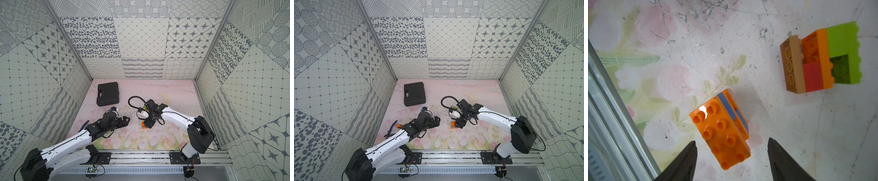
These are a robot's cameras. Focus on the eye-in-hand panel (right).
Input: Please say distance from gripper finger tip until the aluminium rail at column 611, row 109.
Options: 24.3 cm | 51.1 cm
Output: 24.3 cm
